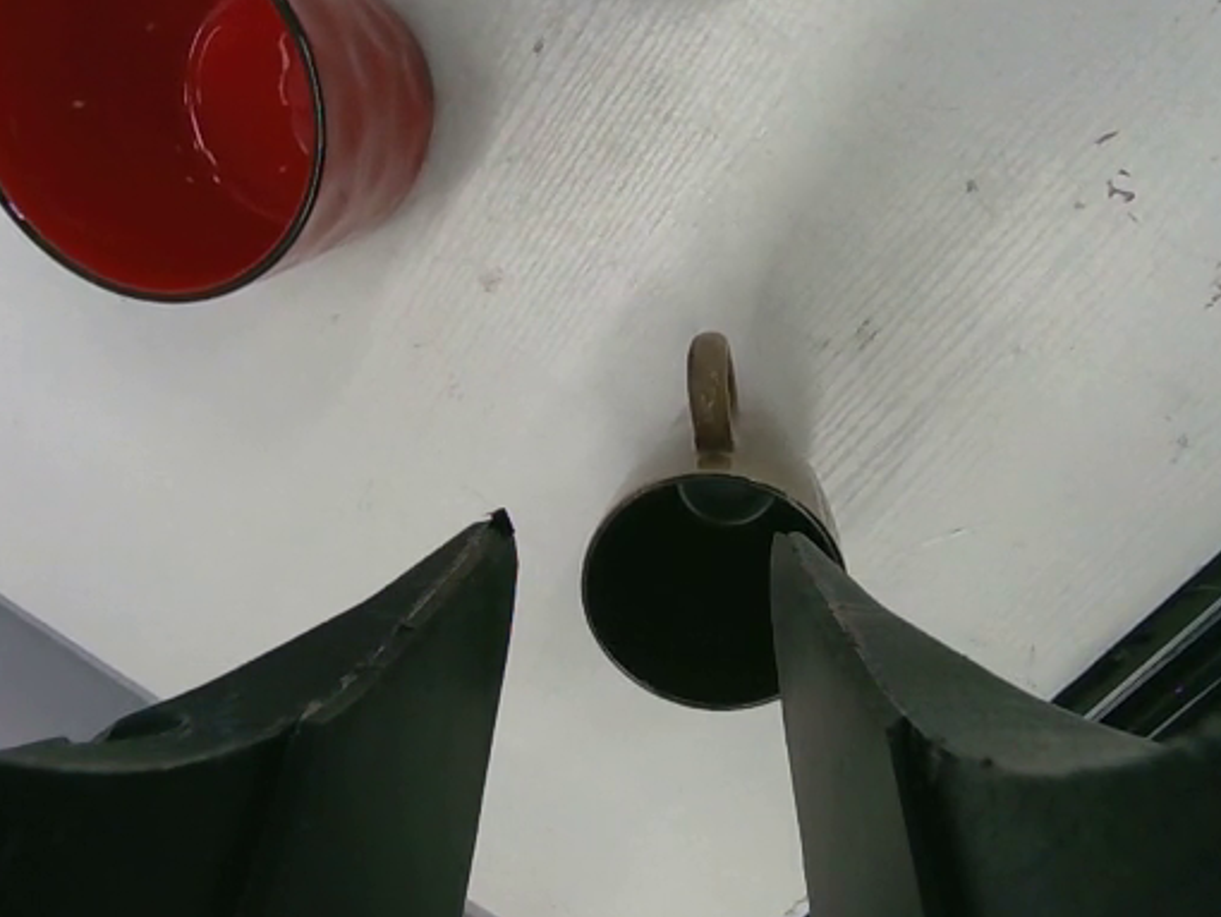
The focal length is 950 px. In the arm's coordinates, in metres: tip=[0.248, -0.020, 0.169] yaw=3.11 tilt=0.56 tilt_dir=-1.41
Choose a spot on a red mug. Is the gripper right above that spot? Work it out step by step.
Red mug: at (197, 106)
Spot straight below the gripper: (692, 399)
Gap right in the image ≈ -0.158 m
Gap up in the image ≈ 0.067 m
Image right, in the arm's axes = (cos(yaw), sin(yaw)) = (cos(3.11), sin(3.11)) = (-1.000, 0.032)
Image up, in the arm's axes = (-sin(yaw), cos(yaw)) = (-0.032, -1.000)
Move = gap right × image right + gap up × image up = -0.158 × (-1.000, 0.032) + 0.067 × (-0.032, -1.000) = (0.156, -0.072) m
Target = tip + move = (0.248, -0.020) + (0.156, -0.072) = (0.404, -0.092) m
Length of the move = √(0.156² + (-0.072)²) = 0.172 m
Lined up (within 0.02 m)? 0.172 ≥ 0.02, so no
